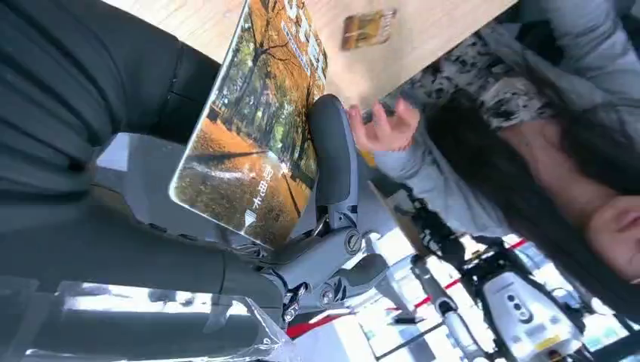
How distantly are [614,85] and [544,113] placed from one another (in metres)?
0.105

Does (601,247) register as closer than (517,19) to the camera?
Yes

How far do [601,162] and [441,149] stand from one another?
10.98 inches

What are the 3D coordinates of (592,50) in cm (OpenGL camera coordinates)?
(46.9, 22.9, -55.8)

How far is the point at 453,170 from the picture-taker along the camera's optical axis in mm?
701

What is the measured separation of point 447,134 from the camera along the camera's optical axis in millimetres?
710

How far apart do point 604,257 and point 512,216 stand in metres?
0.143

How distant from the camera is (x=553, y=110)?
57.9 cm

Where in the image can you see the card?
(253,128)

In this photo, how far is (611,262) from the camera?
0.481 meters

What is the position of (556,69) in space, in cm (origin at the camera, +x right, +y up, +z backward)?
(43.2, 20.8, -59.1)

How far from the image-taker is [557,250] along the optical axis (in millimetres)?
542

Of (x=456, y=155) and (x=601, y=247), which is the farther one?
(x=456, y=155)

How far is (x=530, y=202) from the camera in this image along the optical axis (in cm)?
57.8

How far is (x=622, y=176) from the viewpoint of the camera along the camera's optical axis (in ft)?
1.631

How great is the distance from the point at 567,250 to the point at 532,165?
0.157m

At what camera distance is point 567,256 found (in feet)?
1.741
